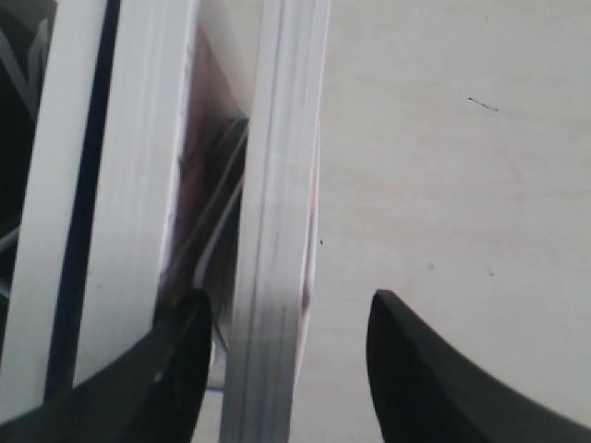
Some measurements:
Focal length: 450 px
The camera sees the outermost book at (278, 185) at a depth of 11 centimetres.
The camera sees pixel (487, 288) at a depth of 31 centimetres.
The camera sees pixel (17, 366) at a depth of 11 centimetres.
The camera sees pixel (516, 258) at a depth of 31 centimetres.
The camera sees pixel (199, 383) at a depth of 10 centimetres.
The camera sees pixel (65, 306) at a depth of 11 centimetres.
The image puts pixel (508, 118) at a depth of 32 centimetres.
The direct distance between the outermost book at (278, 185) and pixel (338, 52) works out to 25 centimetres.
